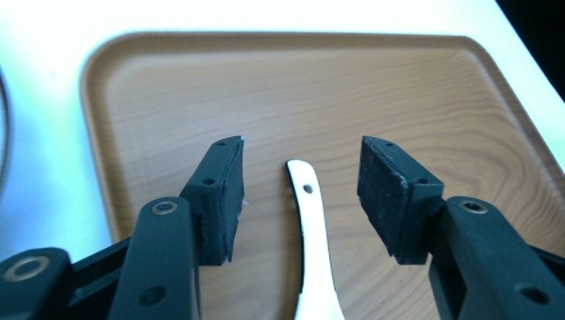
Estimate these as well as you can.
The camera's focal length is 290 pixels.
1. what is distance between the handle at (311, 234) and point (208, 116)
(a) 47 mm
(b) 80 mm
b
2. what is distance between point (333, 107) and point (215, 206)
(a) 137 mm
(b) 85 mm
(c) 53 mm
a
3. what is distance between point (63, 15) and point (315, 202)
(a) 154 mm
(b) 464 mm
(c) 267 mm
a
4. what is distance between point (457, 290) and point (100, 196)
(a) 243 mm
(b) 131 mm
b
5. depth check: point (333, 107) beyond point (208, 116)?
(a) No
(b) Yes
b
